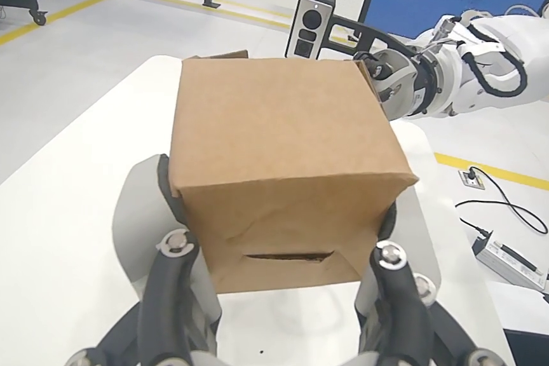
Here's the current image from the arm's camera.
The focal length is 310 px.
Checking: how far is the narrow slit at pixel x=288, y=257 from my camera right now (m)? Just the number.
0.124
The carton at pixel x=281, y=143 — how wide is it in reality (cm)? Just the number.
7.8
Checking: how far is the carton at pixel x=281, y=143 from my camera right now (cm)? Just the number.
10.3
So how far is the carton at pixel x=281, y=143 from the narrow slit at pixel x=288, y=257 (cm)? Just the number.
4.9
